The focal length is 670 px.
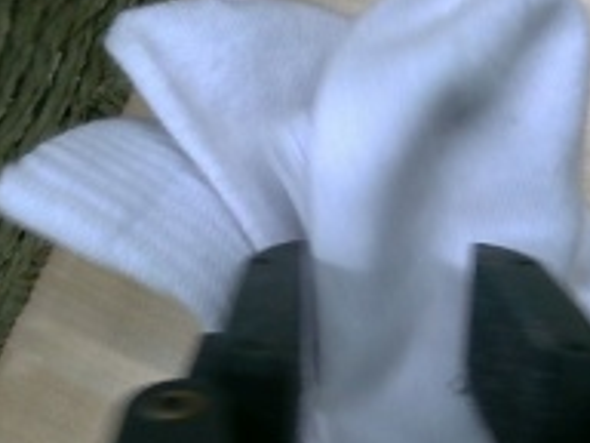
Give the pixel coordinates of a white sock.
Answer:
(450, 90)

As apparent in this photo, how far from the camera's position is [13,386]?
16.2 cm

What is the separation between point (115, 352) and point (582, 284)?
10.6 centimetres

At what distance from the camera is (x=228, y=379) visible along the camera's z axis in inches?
2.85

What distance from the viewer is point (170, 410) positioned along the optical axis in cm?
6.8

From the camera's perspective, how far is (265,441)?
73mm

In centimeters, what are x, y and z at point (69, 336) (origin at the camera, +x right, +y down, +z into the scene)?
(-5.4, 2.8, 16.1)

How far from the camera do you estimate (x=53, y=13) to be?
12.2cm

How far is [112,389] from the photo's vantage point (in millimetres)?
159

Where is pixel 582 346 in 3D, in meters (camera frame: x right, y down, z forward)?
(0.032, 0.014, 0.072)

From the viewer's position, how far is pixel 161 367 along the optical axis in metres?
0.158

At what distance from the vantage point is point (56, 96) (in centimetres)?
11.7
